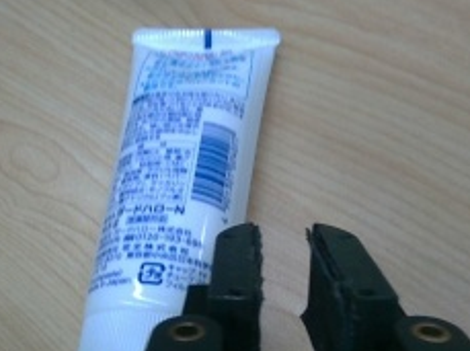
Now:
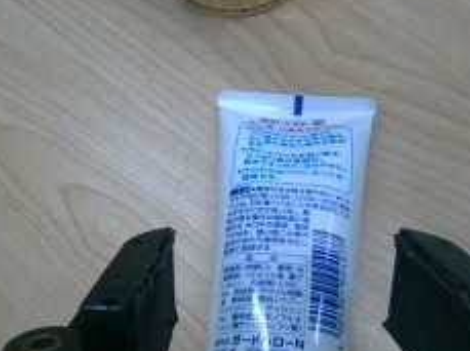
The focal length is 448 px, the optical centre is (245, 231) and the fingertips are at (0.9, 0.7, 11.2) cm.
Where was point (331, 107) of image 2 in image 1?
[239, 40]
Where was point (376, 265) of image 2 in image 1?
[280, 175]
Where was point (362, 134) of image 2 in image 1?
[264, 56]
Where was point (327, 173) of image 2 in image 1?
[223, 81]
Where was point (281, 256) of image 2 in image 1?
[170, 142]
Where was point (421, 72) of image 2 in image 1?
[326, 13]
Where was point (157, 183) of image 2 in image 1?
[74, 115]
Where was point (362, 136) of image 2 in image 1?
[263, 57]
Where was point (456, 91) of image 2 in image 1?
[357, 26]
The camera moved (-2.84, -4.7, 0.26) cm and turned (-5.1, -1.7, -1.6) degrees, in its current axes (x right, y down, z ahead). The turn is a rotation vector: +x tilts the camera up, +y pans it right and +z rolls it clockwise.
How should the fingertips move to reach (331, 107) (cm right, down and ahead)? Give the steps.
In image 1: (239, 40)
Lens distortion: small
Corrected for the turn = (239, 40) rotated by (5.1, 1.7, 1.6) degrees = (258, -9)
Parallax in y = -9 - 107 = -116 px
Pixels from centre = -9 - 231 = -240 px
Depth = (focal length · move down - pixels from centre · move ahead) / parallax = (448 · (-4.7) - (-240) · 0.26) / (-116) = (-2105.6 - (-62.4)) / (-116) = -2043.2 / (-116) = 17.6 cm
Right of the camera = (x - centre x) · depth / focal length = (331 - 245) · 17.6 / 448 = 3.4 cm
Down from the camera = (y - centre y) · depth / focal length = (107 - 231) · 17.6 / 448 = -4.9 cm
Offset = (right, down, depth) - fingertips = (3.4, -4.9, 17.6) - (0.9, 0.7, 11.2) = (2.5, -5.6, 6.4) cm
Would closing now pinch that exact spot? no
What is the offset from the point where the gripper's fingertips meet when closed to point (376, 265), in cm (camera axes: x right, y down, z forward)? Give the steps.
In image 1: (280, 175)
Lens distortion: small
Corrected for the turn = (280, 175) rotated by (5.1, 1.7, 1.6) degrees = (296, 135)
Parallax in y = 135 - 265 = -130 px
Pixels from centre = 135 - 231 = -96 px
Depth = (focal length · move down - pixels from centre · move ahead) / parallax = (448 · (-4.7) - (-96) · 0.26) / (-130) = (-2105.6 - (-24.96)) / (-130) = -2080.64 / (-130) = 16.0 cm
Right of the camera = (x - centre x) · depth / focal length = (376 - 245) · 16.0 / 448 = 4.7 cm
Down from the camera = (y - centre y) · depth / focal length = (265 - 231) · 16.0 / 448 = 1.2 cm
Offset = (right, down, depth) - fingertips = (4.7, 1.2, 16.0) - (0.9, 0.7, 11.2) = (3.8, 0.5, 4.8) cm
Would closing now pinch that exact spot? no
